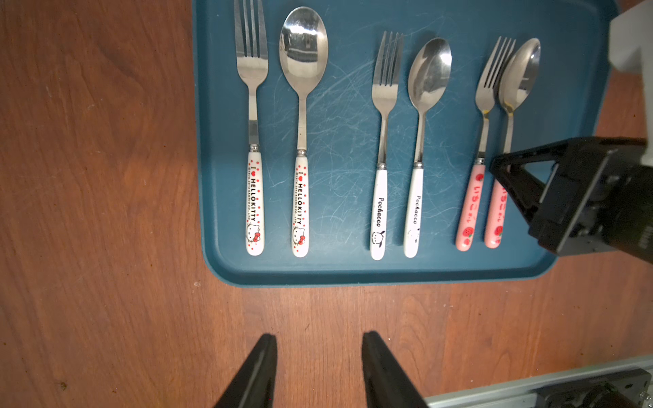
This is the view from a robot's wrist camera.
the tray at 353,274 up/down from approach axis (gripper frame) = Down: 3in.
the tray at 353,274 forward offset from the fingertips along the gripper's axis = 4in.
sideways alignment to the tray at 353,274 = Right: 1in.
